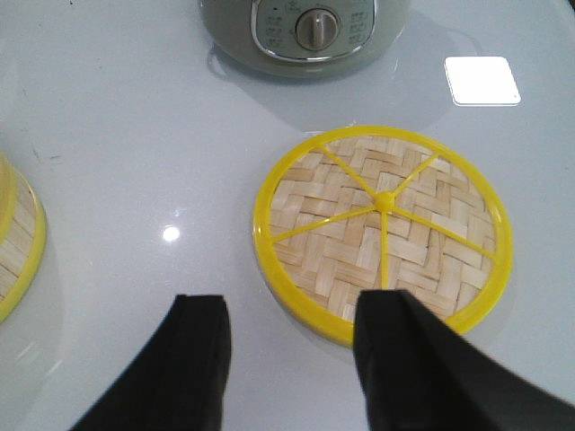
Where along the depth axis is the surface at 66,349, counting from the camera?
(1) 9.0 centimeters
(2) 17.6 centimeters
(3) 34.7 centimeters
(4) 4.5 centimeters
3

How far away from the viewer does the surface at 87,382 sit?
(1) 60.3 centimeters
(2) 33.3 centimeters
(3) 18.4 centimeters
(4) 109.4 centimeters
2

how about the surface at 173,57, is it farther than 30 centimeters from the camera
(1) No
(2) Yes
2

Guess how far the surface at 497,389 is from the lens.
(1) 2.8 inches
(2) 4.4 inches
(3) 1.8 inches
1

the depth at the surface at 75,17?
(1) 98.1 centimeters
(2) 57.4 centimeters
2

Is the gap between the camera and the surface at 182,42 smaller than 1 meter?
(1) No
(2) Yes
2

